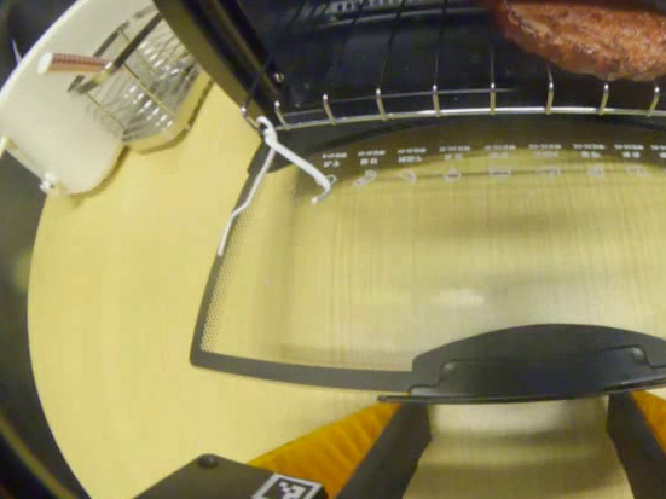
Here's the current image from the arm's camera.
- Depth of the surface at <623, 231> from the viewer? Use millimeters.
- about 140 millimeters
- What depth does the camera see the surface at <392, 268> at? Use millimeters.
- about 181 millimeters
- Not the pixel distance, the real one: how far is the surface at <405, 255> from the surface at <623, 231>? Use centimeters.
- about 10.5 centimeters
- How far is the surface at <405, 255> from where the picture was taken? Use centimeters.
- about 18.0 centimeters
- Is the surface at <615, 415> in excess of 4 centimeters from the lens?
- yep
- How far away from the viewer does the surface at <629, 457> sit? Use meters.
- about 0.085 meters
